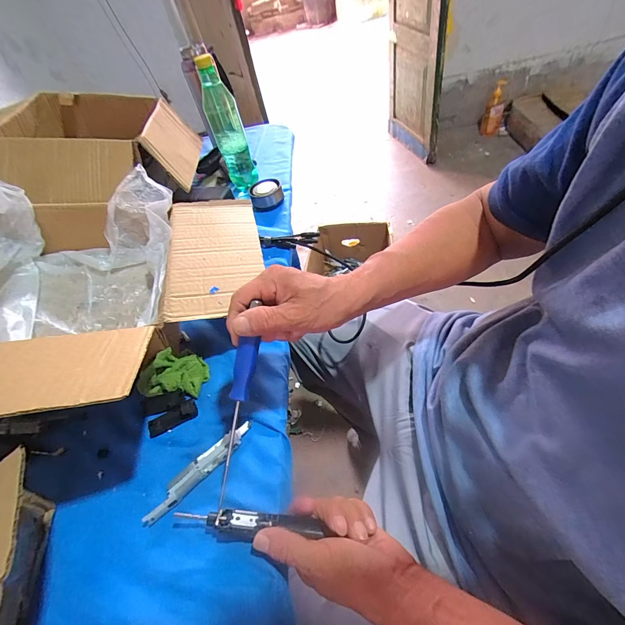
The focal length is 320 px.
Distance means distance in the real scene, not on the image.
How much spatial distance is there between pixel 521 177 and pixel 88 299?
561 millimetres

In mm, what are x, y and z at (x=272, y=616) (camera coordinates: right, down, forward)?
(-33, 247, 262)

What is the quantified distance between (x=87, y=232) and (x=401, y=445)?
0.556m

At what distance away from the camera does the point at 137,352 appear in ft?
1.010

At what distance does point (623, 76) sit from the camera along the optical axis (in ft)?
0.661

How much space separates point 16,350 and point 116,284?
8.14 inches

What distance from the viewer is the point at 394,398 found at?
43.7cm

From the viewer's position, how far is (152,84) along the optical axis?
179.6 centimetres

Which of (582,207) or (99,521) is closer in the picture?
(582,207)

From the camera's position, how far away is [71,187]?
0.561m

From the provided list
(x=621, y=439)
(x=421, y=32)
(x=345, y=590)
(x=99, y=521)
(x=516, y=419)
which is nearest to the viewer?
(x=621, y=439)

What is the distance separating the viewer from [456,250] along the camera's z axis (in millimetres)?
360

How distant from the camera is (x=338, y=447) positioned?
0.958 m

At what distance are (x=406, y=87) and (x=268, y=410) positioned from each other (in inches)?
72.06

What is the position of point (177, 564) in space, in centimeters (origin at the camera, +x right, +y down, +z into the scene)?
(-12.3, 23.0, 29.3)

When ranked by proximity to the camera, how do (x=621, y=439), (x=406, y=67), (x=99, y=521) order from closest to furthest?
(x=621, y=439) < (x=99, y=521) < (x=406, y=67)

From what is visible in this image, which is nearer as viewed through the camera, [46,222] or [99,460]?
[99,460]

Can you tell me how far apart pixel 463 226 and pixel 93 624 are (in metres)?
0.517

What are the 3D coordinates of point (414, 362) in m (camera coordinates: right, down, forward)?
(0.141, 0.070, 0.447)

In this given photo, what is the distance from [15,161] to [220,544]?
630 mm

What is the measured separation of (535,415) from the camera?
28.5 centimetres

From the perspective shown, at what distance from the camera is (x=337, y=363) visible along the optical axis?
55.1cm

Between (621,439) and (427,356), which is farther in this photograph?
(427,356)
